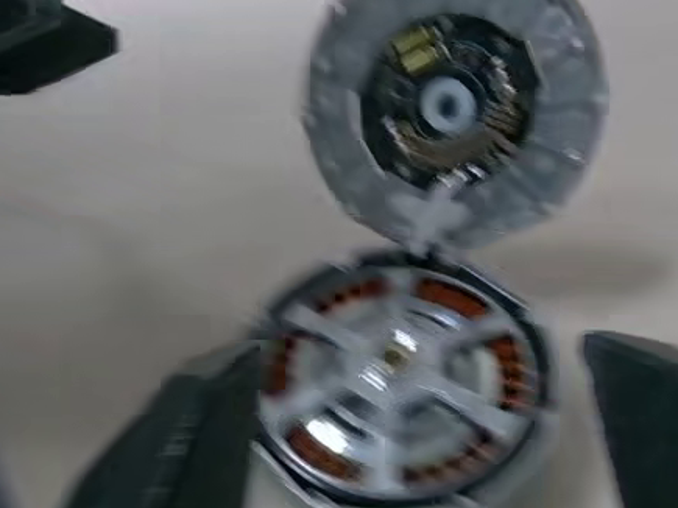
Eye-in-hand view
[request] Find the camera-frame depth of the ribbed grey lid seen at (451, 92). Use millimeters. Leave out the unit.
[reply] 190
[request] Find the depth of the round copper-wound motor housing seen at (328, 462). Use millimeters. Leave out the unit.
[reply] 168
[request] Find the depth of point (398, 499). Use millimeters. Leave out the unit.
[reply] 160
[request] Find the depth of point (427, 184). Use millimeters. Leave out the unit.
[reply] 197
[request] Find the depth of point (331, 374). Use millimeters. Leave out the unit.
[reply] 185
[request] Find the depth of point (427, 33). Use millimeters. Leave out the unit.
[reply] 186
